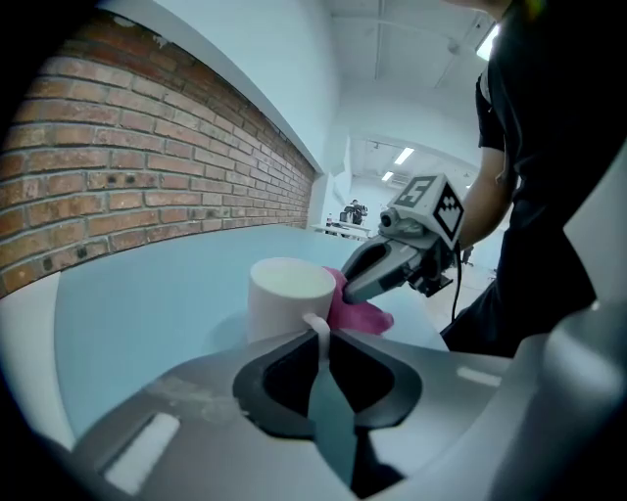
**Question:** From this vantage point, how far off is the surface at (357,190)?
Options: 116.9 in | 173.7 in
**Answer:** 173.7 in

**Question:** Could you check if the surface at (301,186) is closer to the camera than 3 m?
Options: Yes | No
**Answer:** Yes

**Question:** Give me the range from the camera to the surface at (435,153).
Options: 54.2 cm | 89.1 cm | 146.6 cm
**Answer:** 146.6 cm

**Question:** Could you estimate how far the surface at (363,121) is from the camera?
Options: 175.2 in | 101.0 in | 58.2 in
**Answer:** 58.2 in

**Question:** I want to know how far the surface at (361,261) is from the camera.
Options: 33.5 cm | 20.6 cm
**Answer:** 20.6 cm

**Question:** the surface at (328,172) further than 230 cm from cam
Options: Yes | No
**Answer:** No

